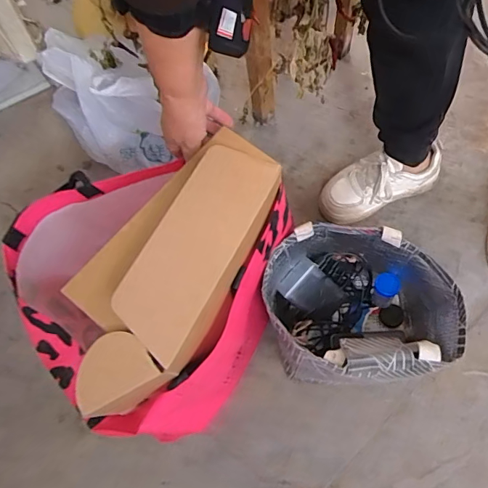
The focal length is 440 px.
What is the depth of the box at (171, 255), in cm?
46.5
